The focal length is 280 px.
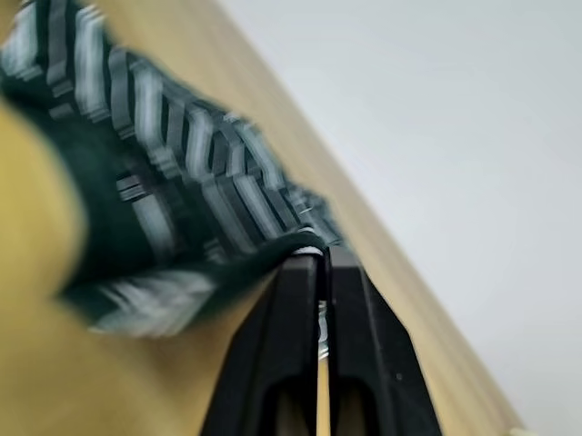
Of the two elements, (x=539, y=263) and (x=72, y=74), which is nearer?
(x=72, y=74)

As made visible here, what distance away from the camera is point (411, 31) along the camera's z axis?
1.723 ft

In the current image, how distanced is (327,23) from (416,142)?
12.15 inches

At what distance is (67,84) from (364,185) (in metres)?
0.524

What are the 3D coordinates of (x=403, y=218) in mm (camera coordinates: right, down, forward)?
(230, -34, 595)

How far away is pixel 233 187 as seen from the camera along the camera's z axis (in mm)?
256

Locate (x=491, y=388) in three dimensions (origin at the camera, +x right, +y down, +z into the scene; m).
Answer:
(0.380, 0.300, 0.536)

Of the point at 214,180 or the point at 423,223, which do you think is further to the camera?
the point at 423,223

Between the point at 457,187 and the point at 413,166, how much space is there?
9.4 cm

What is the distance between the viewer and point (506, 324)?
51.2 cm

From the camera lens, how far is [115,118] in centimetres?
22.1

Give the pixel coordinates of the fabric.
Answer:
(155, 183)

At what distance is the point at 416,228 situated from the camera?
585 millimetres

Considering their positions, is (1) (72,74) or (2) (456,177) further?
(2) (456,177)

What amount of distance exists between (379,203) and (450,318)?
0.275m

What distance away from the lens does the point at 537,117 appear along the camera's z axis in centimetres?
47.2

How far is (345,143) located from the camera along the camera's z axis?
2.028 feet

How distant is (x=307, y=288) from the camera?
7.0 cm
